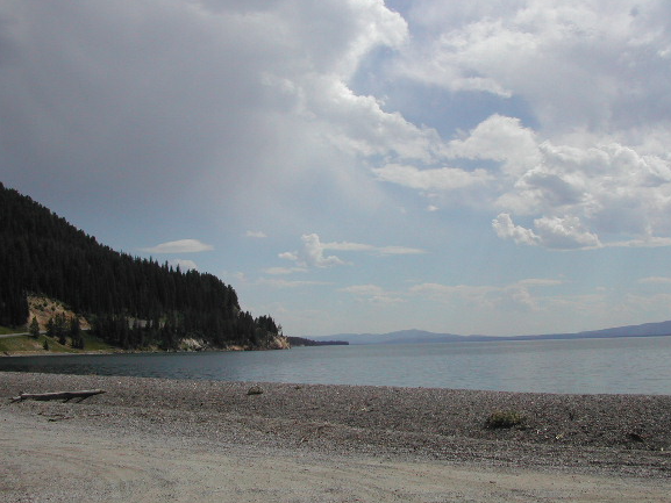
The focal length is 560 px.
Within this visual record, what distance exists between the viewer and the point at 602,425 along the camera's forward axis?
20.7 metres

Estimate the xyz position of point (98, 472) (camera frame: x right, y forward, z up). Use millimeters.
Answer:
(-5962, 14007, -5565)

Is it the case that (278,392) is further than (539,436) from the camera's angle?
Yes

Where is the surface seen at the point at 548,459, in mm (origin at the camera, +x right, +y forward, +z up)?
(5987, 15811, -5874)

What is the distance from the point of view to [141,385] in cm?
4033

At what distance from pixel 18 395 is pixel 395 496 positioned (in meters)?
30.9

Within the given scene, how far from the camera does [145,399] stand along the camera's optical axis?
32158 millimetres

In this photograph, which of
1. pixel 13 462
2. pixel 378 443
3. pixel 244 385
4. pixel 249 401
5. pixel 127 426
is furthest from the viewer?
pixel 244 385

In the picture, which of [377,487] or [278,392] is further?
[278,392]

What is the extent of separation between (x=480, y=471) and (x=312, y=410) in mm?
14037

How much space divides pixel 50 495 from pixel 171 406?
18.4m

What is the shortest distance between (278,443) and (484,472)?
24.2 ft

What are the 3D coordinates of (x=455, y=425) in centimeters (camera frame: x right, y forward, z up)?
(482, 2259, -705)

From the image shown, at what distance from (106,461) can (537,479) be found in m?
11.2

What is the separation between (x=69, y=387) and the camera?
1524 inches

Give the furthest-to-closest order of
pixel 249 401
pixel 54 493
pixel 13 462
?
pixel 249 401 → pixel 13 462 → pixel 54 493

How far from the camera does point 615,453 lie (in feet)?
54.5

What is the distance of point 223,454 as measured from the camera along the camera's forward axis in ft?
54.0

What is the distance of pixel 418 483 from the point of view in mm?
12837

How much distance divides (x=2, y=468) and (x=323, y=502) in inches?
351

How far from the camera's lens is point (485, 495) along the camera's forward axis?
11777 millimetres

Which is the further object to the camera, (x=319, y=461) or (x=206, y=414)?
(x=206, y=414)

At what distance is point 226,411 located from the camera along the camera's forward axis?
1111 inches
